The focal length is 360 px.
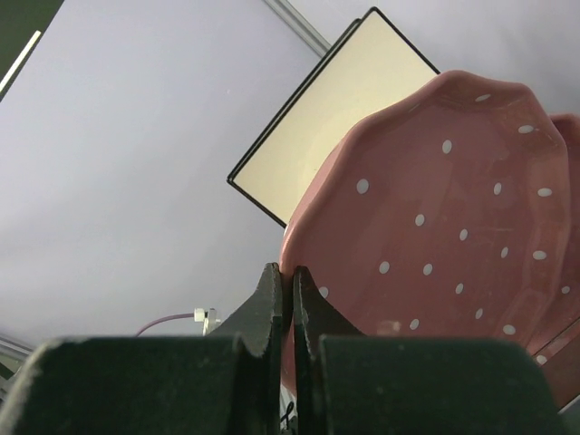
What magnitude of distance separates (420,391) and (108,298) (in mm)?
1019

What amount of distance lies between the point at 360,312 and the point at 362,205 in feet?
0.17

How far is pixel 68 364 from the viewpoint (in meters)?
0.03

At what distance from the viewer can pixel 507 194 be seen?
0.19m

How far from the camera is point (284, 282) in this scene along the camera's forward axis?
112 millimetres

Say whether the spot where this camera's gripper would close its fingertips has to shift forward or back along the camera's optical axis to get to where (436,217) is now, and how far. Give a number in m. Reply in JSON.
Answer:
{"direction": "forward", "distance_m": 0.024}

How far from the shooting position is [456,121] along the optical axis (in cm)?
16.4

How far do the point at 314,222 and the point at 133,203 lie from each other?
81.4 centimetres

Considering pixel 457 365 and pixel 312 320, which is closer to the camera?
pixel 457 365

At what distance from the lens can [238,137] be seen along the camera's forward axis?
2.812ft

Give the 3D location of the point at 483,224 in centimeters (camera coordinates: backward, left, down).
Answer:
(-18.8, -10.1, 0.2)

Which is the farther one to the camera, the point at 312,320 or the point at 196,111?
the point at 196,111

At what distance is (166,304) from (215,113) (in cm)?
51.3

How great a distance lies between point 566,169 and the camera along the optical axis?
18.5cm

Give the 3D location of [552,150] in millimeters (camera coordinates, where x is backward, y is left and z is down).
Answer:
(-182, -135, -37)

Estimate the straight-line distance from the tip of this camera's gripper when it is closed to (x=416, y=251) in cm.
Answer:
6.6

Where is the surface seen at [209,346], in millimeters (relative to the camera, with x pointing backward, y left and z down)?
(-33, 8, 12)

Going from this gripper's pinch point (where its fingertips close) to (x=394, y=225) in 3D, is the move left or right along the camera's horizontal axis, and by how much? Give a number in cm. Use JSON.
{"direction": "right", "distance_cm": 4.8}

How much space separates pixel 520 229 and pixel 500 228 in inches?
0.60

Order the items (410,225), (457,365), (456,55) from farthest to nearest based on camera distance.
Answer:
(456,55) > (410,225) > (457,365)

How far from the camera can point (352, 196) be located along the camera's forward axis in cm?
14.7

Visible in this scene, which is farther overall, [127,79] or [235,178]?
[127,79]

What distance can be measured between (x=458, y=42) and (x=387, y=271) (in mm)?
473

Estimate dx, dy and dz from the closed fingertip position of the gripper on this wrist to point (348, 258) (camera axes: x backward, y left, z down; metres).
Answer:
(-0.004, -0.025, -0.003)

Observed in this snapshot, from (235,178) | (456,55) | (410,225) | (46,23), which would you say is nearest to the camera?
(410,225)

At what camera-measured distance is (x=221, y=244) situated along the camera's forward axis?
36.69 inches

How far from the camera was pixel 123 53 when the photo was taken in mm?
749
